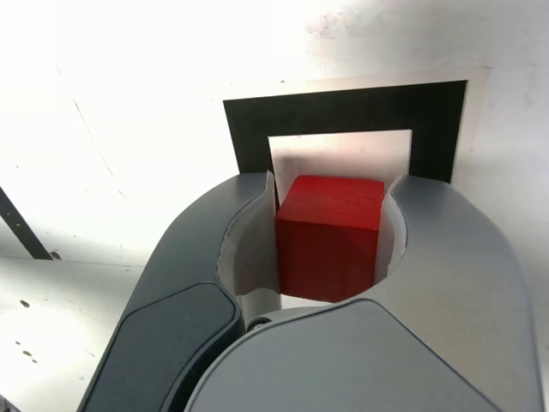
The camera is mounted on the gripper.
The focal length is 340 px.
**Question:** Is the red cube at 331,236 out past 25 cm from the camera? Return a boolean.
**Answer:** False

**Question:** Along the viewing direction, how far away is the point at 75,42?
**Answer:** 14.8 cm

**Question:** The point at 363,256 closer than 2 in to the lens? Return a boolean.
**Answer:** False

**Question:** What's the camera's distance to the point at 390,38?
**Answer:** 12.0 cm

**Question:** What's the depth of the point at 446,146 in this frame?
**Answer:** 13.8 cm

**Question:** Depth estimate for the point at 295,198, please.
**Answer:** 13.9 cm

